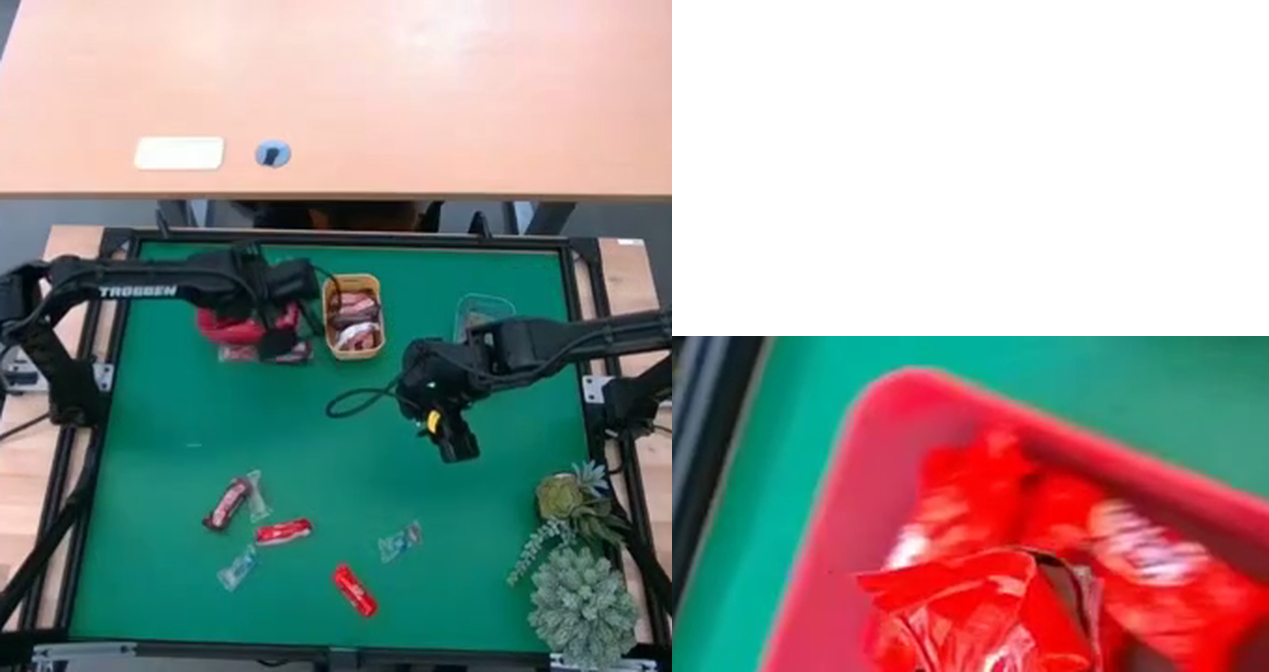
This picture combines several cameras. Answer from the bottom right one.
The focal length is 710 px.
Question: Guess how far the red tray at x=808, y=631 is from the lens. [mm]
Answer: 201 millimeters.

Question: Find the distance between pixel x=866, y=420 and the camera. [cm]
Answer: 18.8 centimeters.

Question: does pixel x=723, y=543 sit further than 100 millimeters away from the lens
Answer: Yes.

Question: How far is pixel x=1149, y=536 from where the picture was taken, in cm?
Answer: 19.7 centimeters.

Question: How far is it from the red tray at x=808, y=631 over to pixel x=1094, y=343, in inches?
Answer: 4.9 inches.

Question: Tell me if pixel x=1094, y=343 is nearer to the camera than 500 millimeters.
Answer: Yes.

